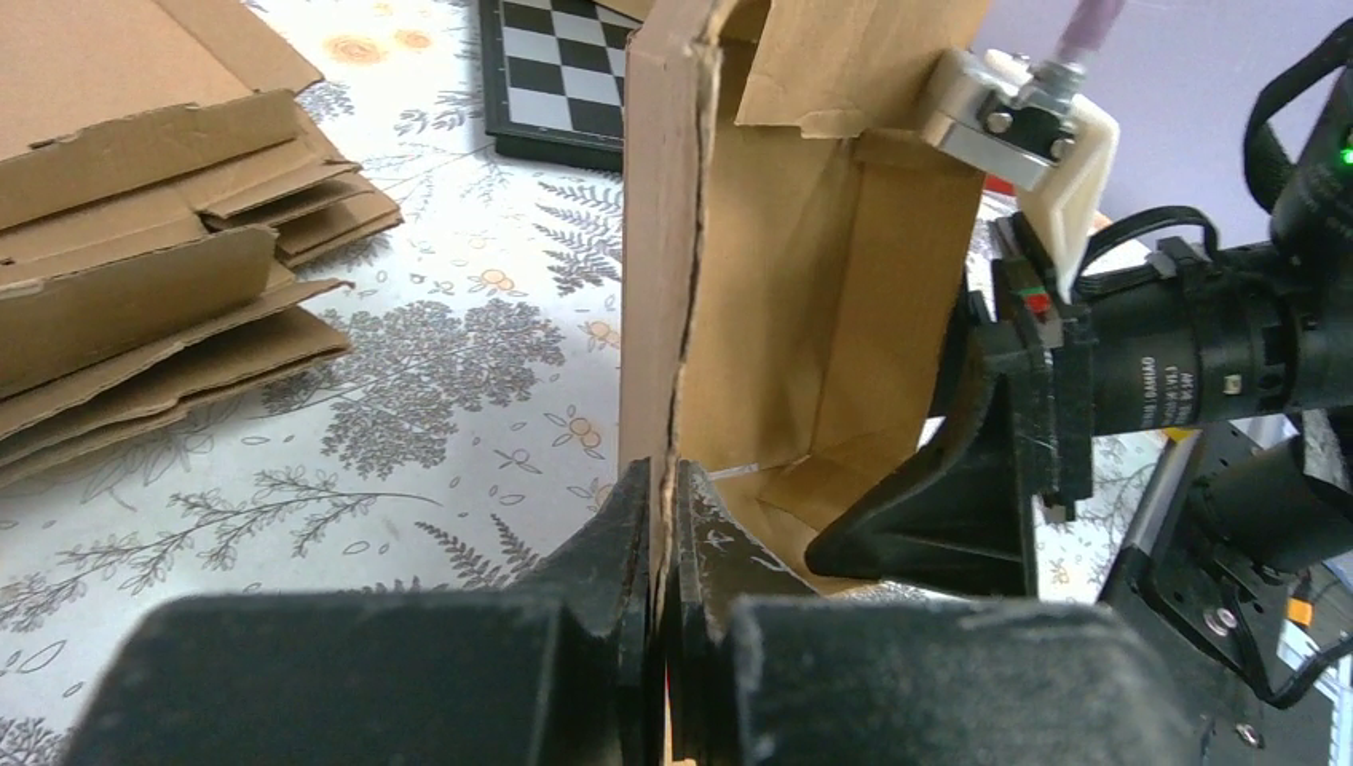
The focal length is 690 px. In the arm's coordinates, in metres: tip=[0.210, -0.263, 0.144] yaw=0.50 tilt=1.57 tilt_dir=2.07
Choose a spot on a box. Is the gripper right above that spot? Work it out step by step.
Box: at (801, 214)
Going straight down, the gripper lands at: (556, 668)
Error right in the picture ≈ 0.057 m
Error up in the picture ≈ 0.139 m
Picture right, in the arm's axes = (cos(yaw), sin(yaw)) = (cos(0.50), sin(0.50)) = (0.878, 0.479)
Picture up, in the arm's axes = (-sin(yaw), cos(yaw)) = (-0.479, 0.878)
Move = error right * picture right + error up * picture up = 0.057 * (0.878, 0.479) + 0.139 * (-0.479, 0.878) = (-0.017, 0.149) m
Target = tip + move = (0.210, -0.263) + (-0.017, 0.149) = (0.193, -0.114) m
Distance to move = sqrt((-0.017)^2 + 0.149^2) = 0.150 m
Lined up (within 0.02 m)? 0.150 >= 0.02, so no
